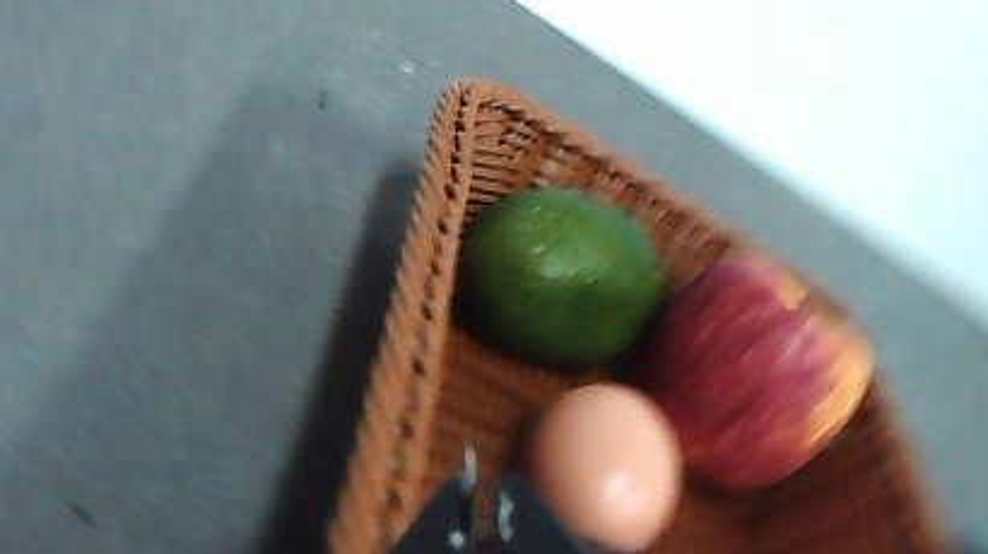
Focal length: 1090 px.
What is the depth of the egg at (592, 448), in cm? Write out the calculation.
Real size ≈ 4.6 cm
Opposite edges: (551, 407), (669, 524)
Apparent size = √((669 - 551)² + (524 - 407)²) = 166 px
Distance = focal length × real size / apparent size = 1090 × 4.6 / 166 = 30.2 cm
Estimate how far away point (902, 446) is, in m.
0.38
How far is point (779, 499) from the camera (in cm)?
38.7
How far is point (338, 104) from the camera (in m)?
0.47
